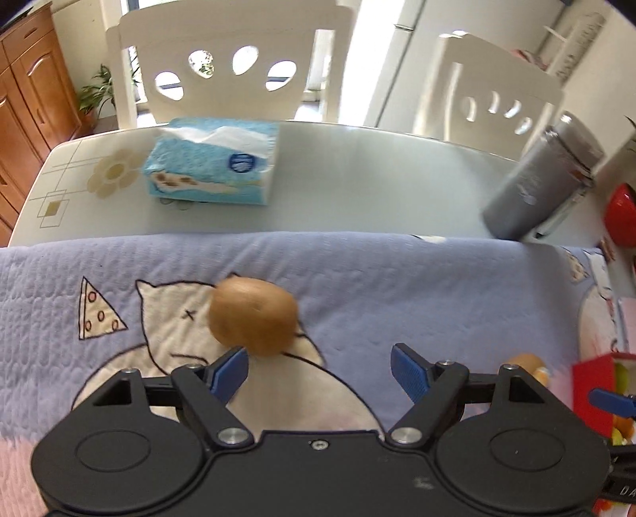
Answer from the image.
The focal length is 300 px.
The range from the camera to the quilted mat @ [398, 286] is 0.258 metres.
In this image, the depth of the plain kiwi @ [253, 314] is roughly 0.190 metres.
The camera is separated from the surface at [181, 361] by 0.207 metres.
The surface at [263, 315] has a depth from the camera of 0.191 metres.
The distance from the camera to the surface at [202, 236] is 0.247 metres.
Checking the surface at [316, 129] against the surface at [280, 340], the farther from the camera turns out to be the surface at [316, 129].
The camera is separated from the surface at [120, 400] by 0.075 metres.
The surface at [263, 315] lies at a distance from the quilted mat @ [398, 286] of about 0.128 metres.
